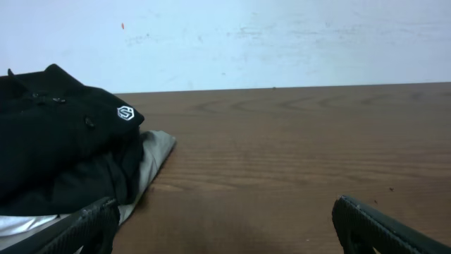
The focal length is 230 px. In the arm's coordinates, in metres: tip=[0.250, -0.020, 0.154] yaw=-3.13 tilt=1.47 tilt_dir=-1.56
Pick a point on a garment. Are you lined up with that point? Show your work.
Garment: pixel (66, 120)
Going straight down, the gripper lands: below the image
Error right in the image ≈ -0.162 m
Error up in the image ≈ 0.136 m
Image right, in the arm's axes = (cos(yaw), sin(yaw)) = (cos(-3.13), sin(-3.13)) = (-1.000, -0.012)
Image up, in the arm's axes = (-sin(yaw), cos(yaw)) = (0.012, -1.000)
Move = error right × image right + error up × image up = -0.162 × (-1.000, -0.012) + 0.136 × (0.012, -1.000) = (0.164, -0.134) m
New position = tip + move = (0.250, -0.020) + (0.164, -0.134) = (0.414, -0.154) m
Distance to move = √(0.164² + (-0.134)²) = 0.212 m
Lined up (within 0.02 m)? 0.212 ≥ 0.02, so no
